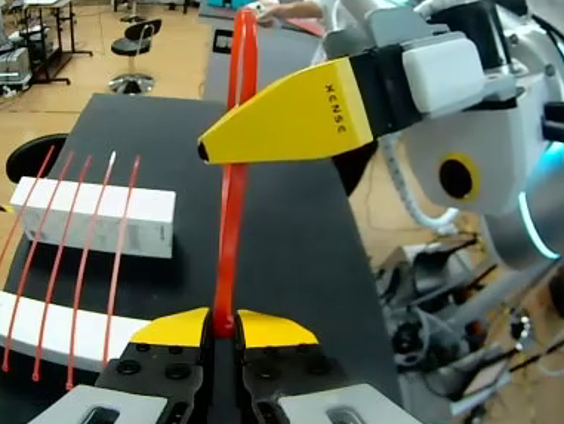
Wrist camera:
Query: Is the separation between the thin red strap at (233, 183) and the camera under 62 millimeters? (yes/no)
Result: No.
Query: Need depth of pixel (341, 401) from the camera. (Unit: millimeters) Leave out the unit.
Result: 59
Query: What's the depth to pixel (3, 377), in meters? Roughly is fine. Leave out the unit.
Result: 0.28
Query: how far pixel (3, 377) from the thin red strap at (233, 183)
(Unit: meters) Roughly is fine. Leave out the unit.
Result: 0.51
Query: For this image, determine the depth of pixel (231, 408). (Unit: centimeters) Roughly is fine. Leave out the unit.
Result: 39
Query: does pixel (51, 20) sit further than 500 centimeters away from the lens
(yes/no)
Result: No.
